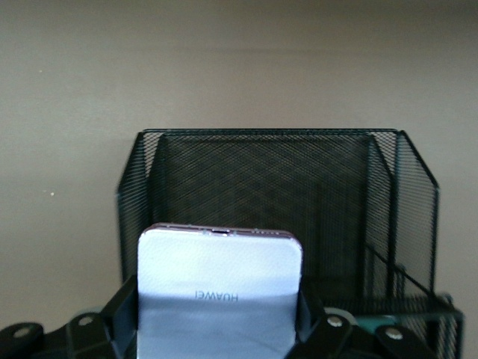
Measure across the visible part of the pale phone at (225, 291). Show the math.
Actual span ≈ 7.6 cm
Endpoints: (137, 291), (298, 292)
Span in pixels = √((298 - 137)² + (292 - 291)²) = 161 px
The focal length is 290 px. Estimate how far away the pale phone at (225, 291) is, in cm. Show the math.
Depth = focal length · actual span / span in pixels = 290 · 7.6 / 161 = 13.7 cm
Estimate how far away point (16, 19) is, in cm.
31.6
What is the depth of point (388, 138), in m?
0.293
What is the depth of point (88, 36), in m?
0.320
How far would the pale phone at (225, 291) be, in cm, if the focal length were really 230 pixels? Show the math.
Depth = focal length · actual span / span in pixels = 230 · 7.6 / 161 = 10.9 cm
